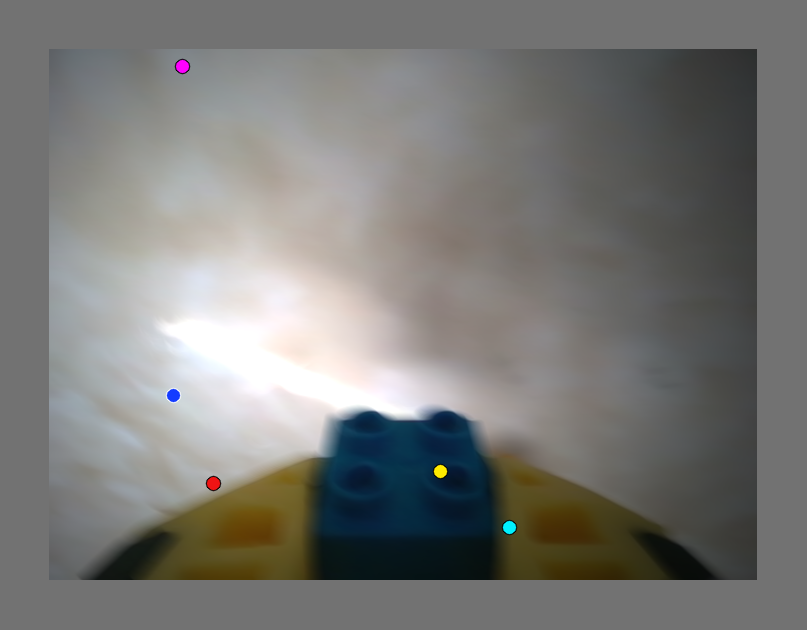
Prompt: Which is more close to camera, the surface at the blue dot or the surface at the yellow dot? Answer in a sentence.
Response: Of the surface at the blue dot and the surface at the yellow dot, the camera is closer to the surface at the yellow dot.

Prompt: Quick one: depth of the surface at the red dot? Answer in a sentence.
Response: From the viewpoint of this photo, the surface at the red dot is 16.9cm away.

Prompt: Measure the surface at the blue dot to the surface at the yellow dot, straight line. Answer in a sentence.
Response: The distance separating the surface at the blue dot and the surface at the yellow dot is roughly 12.1cm.

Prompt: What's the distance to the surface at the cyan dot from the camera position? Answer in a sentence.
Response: Relative to the camera, the surface at the cyan dot sits at a depth of 6.4cm.

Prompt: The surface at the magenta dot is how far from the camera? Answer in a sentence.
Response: From the lens, the surface at the magenta dot is about 12.7cm away.

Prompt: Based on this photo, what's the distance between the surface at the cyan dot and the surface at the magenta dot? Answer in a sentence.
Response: A string stretched from the surface at the cyan dot to the surface at the magenta dot would measure 14.8cm.

